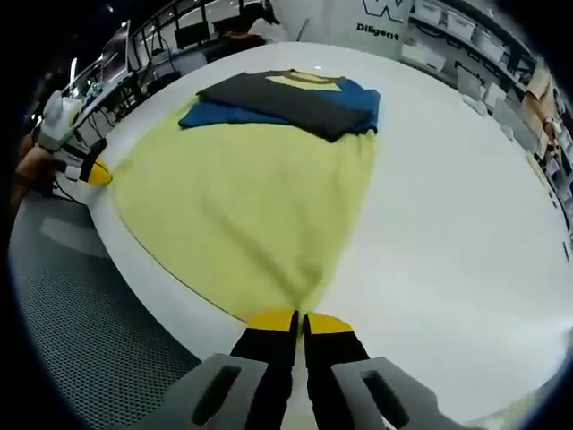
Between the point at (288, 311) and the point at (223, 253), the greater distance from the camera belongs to the point at (223, 253).
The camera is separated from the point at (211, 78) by 360 millimetres.
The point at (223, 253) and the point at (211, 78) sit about 504 millimetres from each other.
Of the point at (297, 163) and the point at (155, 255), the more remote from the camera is the point at (297, 163).
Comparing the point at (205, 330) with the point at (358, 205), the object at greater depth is the point at (358, 205).
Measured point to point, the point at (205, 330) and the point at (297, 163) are 169 millimetres apart.
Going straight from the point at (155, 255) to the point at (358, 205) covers 190 millimetres.
